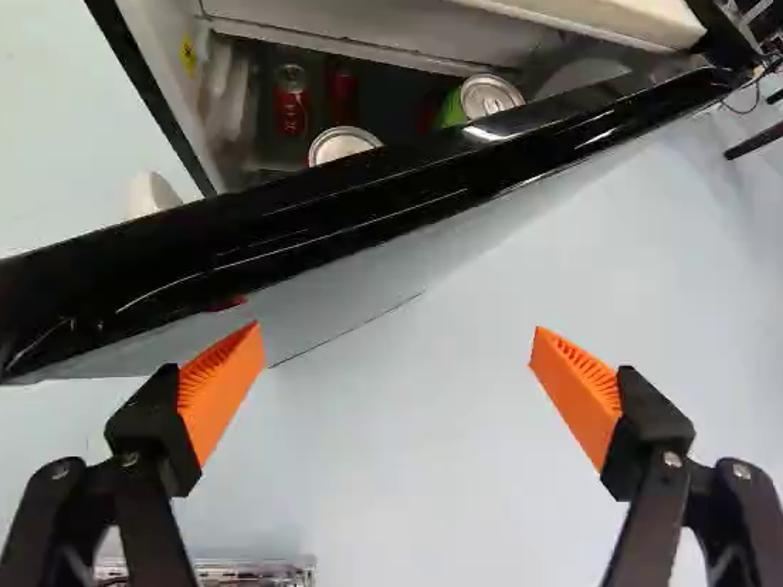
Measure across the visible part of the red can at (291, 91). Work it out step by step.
True size ≈ 10.7 cm
Opposite edges: (291, 64), (291, 136)
Size in pixels = 136 - 64 = 72 px
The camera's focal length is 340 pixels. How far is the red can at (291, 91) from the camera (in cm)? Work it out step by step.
Depth = focal length × true size / size in pixels = 340 × 10.7 / 72 = 50.5 cm
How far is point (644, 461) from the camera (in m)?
0.108
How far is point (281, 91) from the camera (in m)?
0.487
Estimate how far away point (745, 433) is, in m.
1.141
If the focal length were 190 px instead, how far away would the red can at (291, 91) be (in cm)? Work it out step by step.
Depth = focal length × true size / size in pixels = 190 × 10.7 / 72 = 28.2 cm
